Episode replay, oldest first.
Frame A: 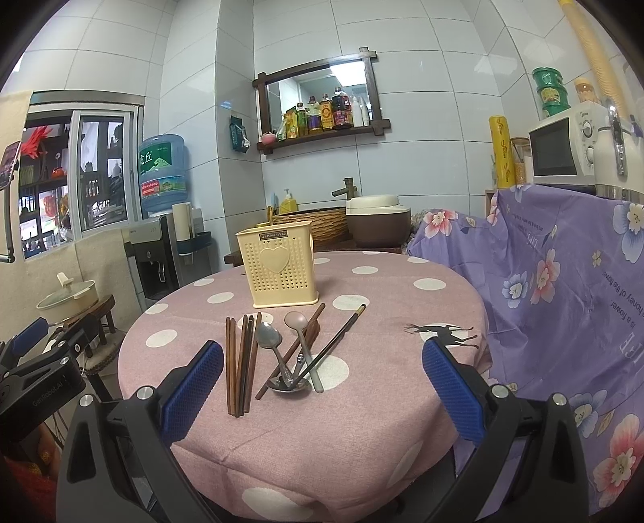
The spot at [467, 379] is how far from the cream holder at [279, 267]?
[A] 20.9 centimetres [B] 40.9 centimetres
B

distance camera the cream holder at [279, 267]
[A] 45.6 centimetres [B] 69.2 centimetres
A

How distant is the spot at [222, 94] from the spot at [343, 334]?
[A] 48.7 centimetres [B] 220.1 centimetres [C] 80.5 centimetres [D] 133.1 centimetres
D

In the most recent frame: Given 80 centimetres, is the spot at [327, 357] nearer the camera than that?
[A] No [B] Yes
B

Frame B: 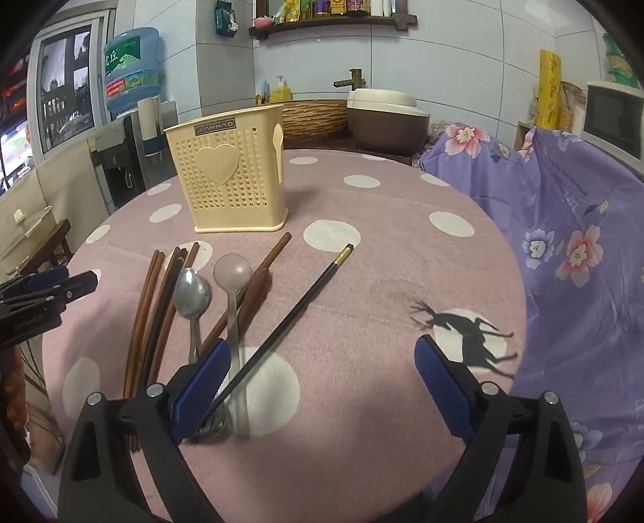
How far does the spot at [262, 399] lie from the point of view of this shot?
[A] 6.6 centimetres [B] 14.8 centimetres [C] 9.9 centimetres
B

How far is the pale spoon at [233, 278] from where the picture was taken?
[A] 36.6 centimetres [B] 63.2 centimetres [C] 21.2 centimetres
C

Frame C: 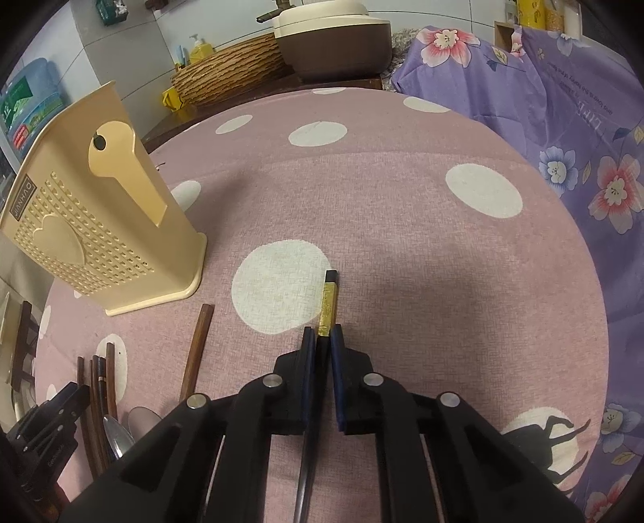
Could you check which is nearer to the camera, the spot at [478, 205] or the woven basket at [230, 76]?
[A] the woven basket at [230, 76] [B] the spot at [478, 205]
B

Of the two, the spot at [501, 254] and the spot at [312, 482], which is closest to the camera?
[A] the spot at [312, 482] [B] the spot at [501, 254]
A

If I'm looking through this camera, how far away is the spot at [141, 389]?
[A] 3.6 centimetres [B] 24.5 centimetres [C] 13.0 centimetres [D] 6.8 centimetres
C

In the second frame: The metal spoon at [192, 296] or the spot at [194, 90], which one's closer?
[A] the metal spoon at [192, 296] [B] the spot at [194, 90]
A

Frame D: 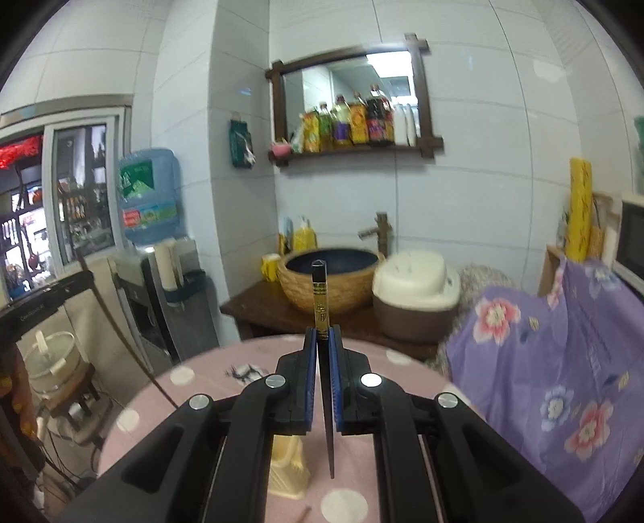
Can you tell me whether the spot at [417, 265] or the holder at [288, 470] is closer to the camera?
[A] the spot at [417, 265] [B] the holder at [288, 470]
B

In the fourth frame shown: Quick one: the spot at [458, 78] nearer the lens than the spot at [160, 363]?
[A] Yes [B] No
A

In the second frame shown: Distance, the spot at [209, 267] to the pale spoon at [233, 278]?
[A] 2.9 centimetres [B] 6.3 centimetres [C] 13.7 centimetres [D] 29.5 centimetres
B

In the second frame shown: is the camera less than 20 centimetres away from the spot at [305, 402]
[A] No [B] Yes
B

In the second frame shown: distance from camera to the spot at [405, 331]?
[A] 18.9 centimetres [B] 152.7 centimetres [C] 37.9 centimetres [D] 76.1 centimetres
A

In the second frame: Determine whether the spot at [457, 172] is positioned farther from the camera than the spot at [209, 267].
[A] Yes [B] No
A

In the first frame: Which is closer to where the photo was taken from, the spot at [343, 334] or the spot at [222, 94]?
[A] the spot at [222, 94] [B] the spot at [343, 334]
B

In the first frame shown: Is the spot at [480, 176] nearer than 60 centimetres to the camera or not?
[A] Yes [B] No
B

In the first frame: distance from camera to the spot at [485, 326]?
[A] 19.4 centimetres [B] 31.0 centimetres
B

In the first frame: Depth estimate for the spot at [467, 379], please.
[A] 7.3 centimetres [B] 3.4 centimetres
A

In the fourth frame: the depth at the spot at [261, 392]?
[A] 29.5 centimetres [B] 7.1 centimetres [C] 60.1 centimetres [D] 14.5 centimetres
B

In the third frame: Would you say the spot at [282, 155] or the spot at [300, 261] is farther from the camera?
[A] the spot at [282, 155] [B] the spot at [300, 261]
A

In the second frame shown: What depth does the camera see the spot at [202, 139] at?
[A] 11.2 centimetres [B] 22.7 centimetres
B

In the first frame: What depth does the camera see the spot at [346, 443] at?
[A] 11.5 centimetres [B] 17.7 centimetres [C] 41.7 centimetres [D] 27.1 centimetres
B

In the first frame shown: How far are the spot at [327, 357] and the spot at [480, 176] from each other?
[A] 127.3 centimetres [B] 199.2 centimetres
A

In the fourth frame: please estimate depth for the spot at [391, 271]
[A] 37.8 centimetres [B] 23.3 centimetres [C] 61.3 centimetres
C

